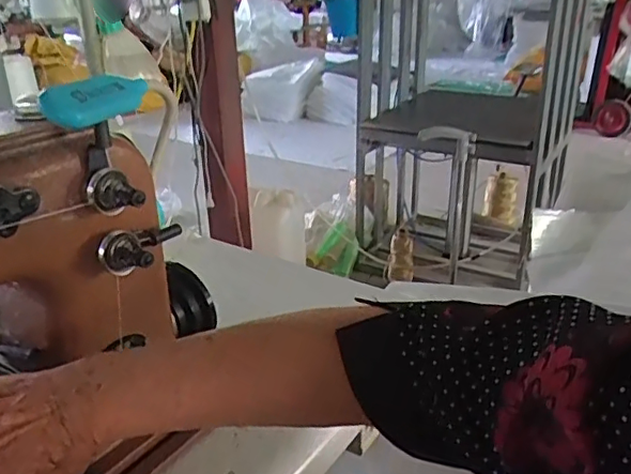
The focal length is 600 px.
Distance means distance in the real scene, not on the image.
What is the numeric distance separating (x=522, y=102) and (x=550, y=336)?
2295 mm

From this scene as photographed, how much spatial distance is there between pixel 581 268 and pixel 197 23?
1180mm

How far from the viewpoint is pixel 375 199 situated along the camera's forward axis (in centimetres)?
252.7

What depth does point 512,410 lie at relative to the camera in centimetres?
27.6

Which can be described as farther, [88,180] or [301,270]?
[301,270]

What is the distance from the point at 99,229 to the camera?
43.4 cm

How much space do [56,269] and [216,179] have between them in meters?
1.358

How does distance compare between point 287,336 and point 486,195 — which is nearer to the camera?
point 287,336

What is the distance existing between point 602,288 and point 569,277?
8.9 centimetres

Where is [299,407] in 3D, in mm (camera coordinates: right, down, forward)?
(-9, 100, 352)

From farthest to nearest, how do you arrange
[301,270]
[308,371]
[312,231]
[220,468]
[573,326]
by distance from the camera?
[312,231] → [301,270] → [220,468] → [308,371] → [573,326]

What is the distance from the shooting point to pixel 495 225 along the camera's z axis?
244.1 centimetres

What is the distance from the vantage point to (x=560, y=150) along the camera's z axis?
196.3 cm

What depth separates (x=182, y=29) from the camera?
1.696m

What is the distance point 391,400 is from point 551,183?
199.3 centimetres

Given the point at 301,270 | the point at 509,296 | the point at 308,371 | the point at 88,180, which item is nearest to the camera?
the point at 308,371

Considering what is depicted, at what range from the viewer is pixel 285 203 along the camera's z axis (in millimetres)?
2027

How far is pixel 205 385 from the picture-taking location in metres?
0.345

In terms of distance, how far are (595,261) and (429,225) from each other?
1.263 metres

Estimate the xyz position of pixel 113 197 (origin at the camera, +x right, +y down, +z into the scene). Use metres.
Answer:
(-0.139, -0.027, 0.413)

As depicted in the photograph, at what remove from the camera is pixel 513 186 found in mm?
2449

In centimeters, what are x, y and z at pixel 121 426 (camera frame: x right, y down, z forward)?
(-11.1, 10.8, 34.2)

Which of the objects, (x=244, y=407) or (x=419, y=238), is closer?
(x=244, y=407)
